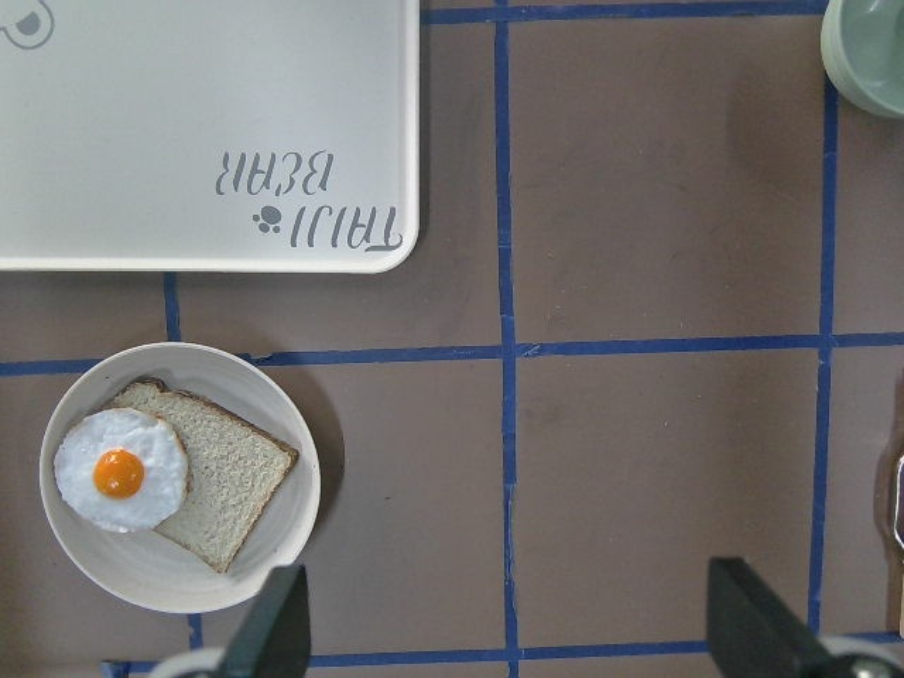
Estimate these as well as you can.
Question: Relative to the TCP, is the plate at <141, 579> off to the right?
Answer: nope

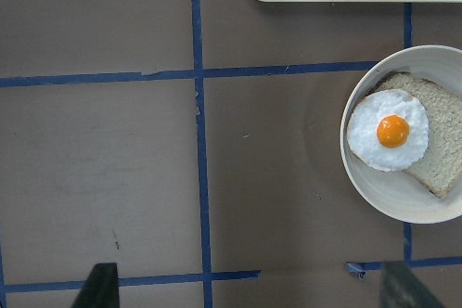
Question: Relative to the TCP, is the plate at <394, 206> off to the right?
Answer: yep

